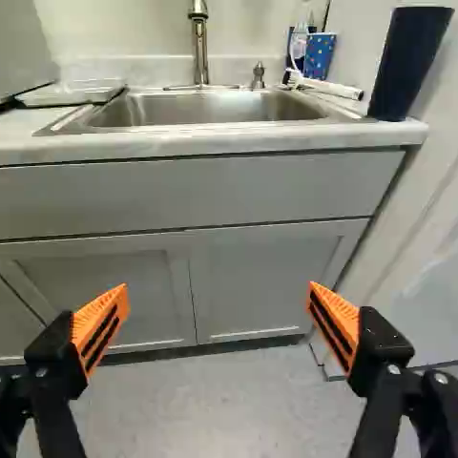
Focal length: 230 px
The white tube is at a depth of 0.660 metres.
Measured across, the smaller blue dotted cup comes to 0.083 metres.
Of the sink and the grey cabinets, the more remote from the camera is the sink.
